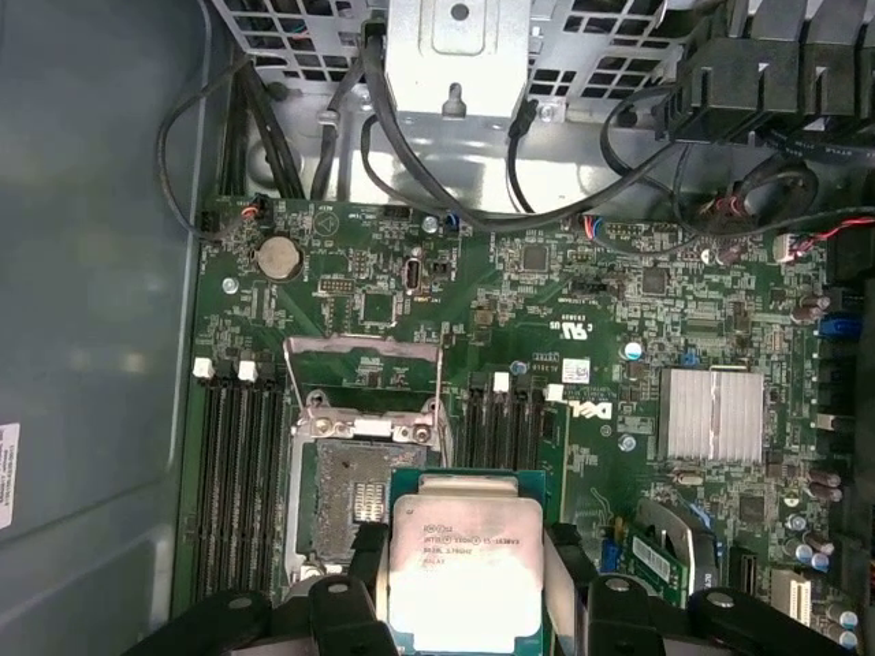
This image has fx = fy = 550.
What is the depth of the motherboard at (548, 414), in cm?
26.4
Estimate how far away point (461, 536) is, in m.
0.154
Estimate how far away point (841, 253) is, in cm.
25.1
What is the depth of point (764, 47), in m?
0.189
